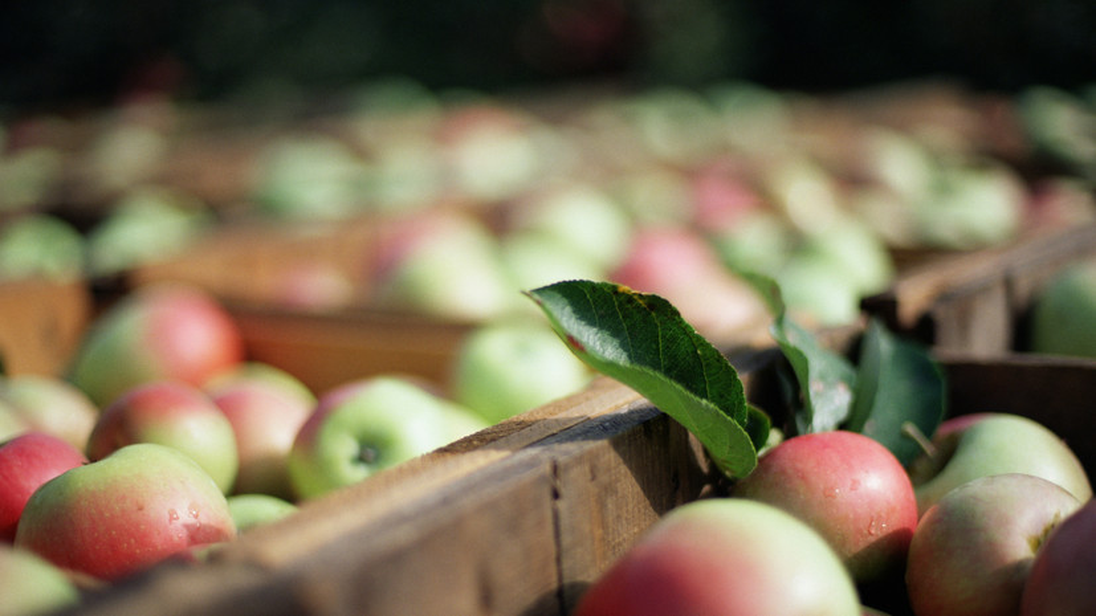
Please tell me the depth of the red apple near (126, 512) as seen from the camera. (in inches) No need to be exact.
18 inches from the camera.

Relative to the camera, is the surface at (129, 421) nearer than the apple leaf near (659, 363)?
no

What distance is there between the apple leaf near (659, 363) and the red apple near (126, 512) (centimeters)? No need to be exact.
It comes to 18 centimeters.

